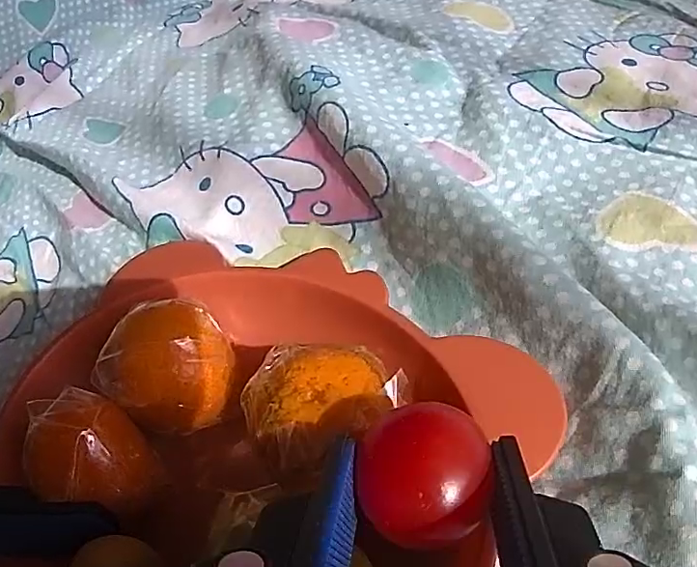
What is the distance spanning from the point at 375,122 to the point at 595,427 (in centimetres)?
12.7

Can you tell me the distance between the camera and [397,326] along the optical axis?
0.160 meters

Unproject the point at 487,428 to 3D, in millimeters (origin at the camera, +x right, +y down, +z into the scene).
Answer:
(32, 34, 133)

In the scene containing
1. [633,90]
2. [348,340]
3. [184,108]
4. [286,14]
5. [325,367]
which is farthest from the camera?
[286,14]

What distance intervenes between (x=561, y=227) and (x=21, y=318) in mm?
218

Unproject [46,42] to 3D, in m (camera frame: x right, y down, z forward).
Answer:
(-0.205, -0.160, 0.335)

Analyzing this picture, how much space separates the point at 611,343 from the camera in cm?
13.6

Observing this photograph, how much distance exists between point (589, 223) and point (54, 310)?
20.4 cm

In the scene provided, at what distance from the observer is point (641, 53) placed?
0.782 feet

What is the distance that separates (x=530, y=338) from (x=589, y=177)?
7.8 centimetres

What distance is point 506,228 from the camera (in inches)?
6.46

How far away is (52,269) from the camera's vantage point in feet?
0.793

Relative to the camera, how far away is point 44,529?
128mm

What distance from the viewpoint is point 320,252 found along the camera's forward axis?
191 millimetres

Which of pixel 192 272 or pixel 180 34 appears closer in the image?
pixel 192 272

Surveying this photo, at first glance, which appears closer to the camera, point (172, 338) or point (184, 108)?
point (172, 338)

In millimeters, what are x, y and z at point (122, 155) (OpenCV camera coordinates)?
(-105, -59, 256)

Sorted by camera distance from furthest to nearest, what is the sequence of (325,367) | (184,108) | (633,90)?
1. (184,108)
2. (633,90)
3. (325,367)

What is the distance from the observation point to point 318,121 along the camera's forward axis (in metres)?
0.222

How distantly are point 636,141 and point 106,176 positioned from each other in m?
0.214

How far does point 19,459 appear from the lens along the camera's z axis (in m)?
0.164

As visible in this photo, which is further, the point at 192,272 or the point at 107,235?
the point at 107,235

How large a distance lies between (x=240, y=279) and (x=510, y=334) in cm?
8.6
